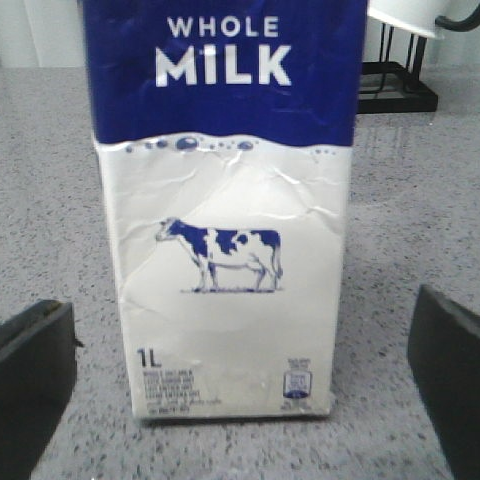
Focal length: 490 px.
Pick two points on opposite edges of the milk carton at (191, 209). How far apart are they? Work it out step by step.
Physical size ≈ 7.1 cm
Edges: (106, 209), (345, 209)
Apparent size = 345 - 106 = 239 px
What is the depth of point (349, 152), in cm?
13.8
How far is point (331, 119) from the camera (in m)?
0.133
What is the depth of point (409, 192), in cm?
34.6
